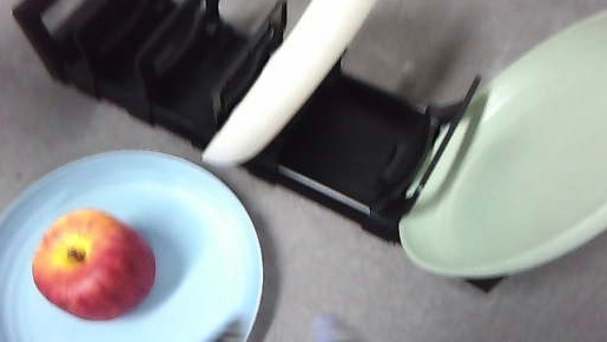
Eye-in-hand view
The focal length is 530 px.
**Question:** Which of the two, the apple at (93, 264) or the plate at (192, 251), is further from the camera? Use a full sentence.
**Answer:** Ranking the apple at (93, 264) and the plate at (192, 251) by depth, the farther comes out as the plate.

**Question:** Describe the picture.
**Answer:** A red and yellow apple sits on a light blue plate beside a black rack holding a white dish and a pale green dish, all on a grey surface.

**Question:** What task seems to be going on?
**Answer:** Placing plates in a rack

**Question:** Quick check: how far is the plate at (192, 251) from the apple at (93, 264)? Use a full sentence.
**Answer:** Measured point to point, the plate at (192, 251) and the apple at (93, 264) are 86 millimetres apart.

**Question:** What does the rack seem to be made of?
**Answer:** Black plastic, it seems

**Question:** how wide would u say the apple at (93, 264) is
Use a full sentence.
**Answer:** The real width of the apple at (93, 264) is roughly 74 millimetres.

